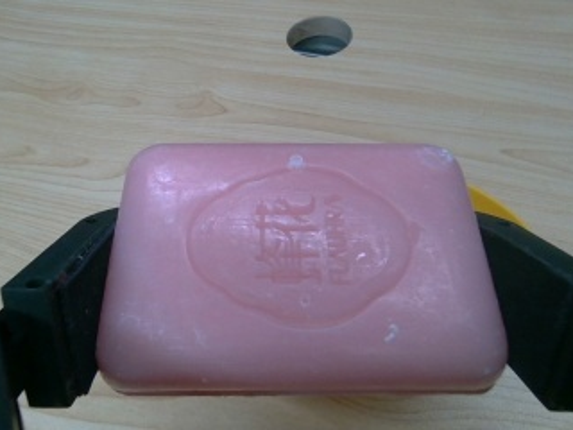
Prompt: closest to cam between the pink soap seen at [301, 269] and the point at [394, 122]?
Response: Between the pink soap seen at [301, 269] and the point at [394, 122], the one more in the foreground is the pink soap seen at [301, 269].

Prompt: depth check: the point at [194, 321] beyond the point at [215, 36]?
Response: no

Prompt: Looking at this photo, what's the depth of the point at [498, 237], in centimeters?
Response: The range from the camera to the point at [498, 237] is 8.2 cm.

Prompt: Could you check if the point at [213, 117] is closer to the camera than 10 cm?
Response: no

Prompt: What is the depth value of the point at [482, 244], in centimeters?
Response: The point at [482, 244] lies at roughly 8.0 cm from the camera.

